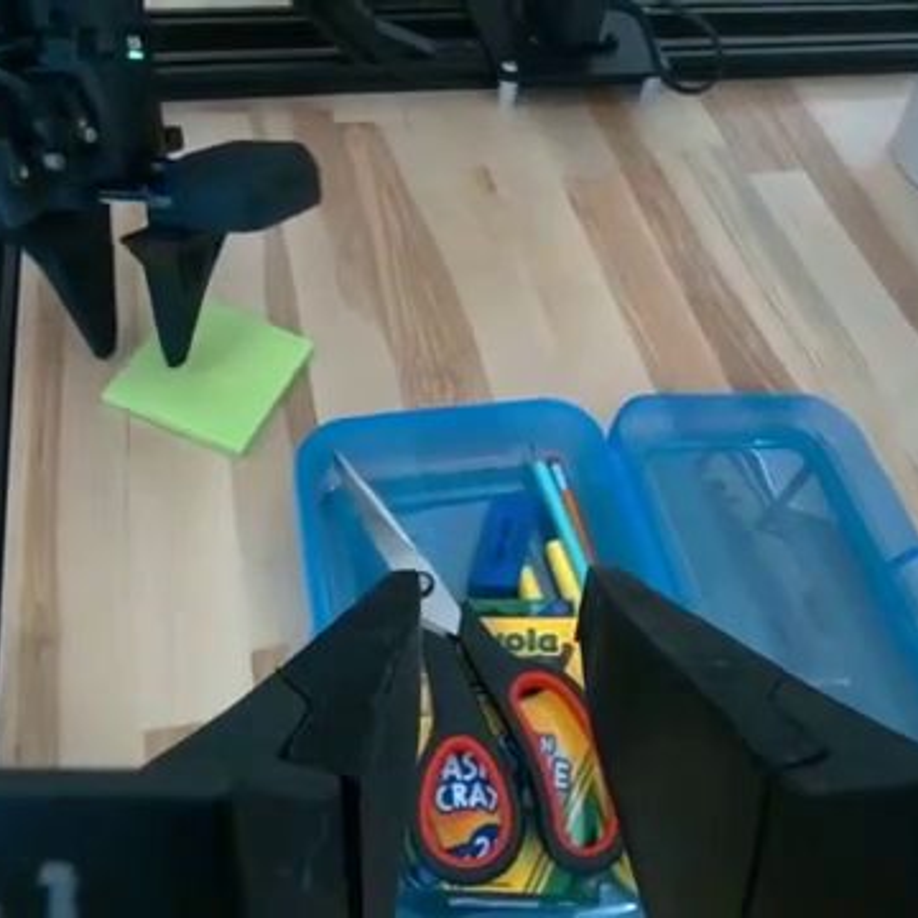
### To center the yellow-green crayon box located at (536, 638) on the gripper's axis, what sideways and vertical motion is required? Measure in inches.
1.3 in to the right / 4.6 in down

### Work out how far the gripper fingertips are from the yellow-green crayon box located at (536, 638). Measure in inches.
8.4 in

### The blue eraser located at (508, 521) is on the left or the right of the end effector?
right

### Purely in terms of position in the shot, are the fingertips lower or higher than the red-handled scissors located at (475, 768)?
higher

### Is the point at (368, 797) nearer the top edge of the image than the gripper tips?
no

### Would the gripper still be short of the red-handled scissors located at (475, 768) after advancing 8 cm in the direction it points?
yes

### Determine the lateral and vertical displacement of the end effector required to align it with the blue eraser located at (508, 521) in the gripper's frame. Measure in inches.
1.1 in to the right / 3.9 in down

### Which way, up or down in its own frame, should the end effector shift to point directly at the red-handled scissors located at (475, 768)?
down

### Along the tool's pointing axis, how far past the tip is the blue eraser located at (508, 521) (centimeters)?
24.4 cm

